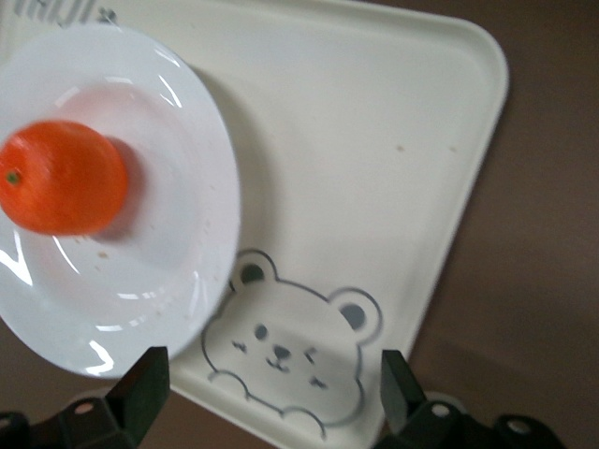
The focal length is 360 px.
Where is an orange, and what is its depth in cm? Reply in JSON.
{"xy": [63, 181], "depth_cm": 21.0}
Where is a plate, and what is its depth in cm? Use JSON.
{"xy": [90, 299], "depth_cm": 26.9}
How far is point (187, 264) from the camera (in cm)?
25.3
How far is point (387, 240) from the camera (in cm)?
21.1
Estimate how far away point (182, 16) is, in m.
0.246
